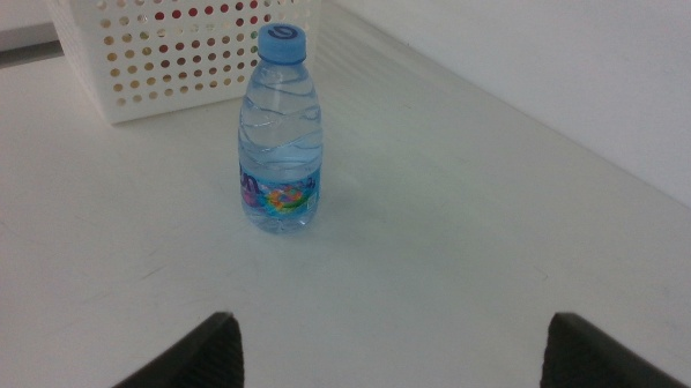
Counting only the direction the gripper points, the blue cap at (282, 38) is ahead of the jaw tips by 25.4 cm.
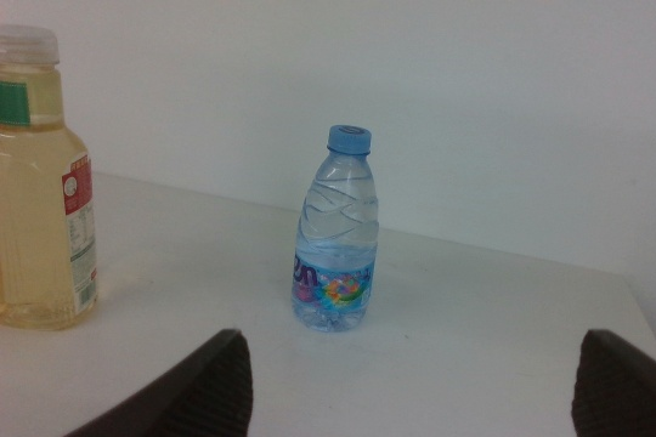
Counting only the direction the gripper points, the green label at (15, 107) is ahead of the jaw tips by 24.3 cm.
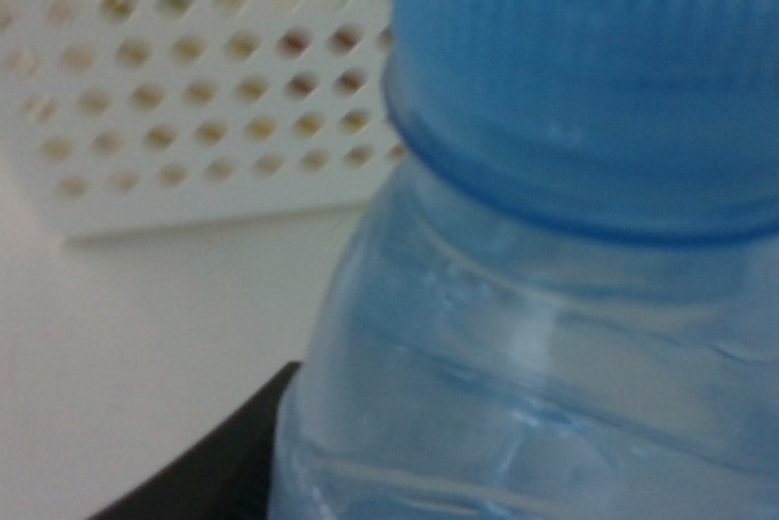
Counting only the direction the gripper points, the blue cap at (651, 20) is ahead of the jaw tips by 26.0 cm.
